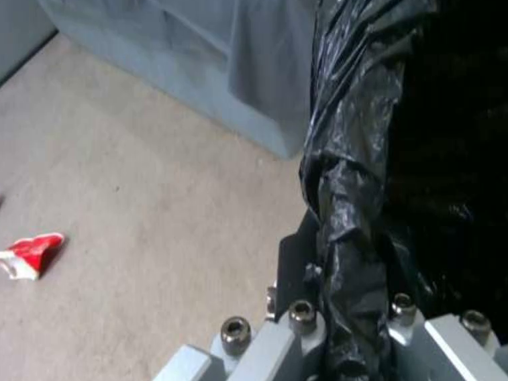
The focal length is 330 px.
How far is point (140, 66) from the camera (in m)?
0.890
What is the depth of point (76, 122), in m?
0.995
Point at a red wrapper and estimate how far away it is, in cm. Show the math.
Pixel: (29, 253)
Opposite edges: (23, 238), (40, 274)
Size in pixels = sqrt((40 - 23)**2 + (274 - 238)**2) = 40 px
Real size ~ 9.0 cm
Distance = focal length * real size / size in pixels = 330 * 9.0 / 40 = 74.2 cm
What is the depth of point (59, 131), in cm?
100.8
